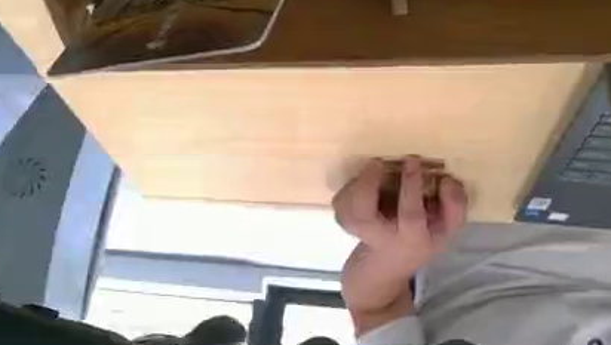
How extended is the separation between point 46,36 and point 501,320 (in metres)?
0.666

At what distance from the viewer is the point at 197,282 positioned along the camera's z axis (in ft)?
11.593

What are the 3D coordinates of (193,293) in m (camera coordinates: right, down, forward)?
(-0.632, 0.691, 3.604)

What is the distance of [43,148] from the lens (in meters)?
1.366

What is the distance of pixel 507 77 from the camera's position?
0.417m

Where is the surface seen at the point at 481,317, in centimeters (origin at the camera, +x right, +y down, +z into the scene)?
(23.8, 19.7, 85.6)

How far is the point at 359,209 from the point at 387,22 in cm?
38.0

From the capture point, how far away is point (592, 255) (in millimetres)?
847

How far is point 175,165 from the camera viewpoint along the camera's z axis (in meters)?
0.609

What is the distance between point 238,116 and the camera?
507mm

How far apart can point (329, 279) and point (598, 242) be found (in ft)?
9.488

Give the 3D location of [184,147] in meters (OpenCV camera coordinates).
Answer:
(-0.106, -0.022, 0.569)

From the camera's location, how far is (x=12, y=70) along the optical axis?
6.422ft

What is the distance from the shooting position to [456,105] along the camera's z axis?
45.6 centimetres

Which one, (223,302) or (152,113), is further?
(223,302)

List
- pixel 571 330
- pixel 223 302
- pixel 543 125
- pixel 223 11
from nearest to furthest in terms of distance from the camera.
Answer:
pixel 223 11, pixel 543 125, pixel 571 330, pixel 223 302

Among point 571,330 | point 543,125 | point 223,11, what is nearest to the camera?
point 223,11

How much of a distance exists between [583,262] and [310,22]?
0.777 metres

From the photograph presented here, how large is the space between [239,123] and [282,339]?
3339 millimetres

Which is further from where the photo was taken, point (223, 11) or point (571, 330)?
point (571, 330)

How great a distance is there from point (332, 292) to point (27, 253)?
267.5cm

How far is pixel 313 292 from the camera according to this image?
12.445 feet
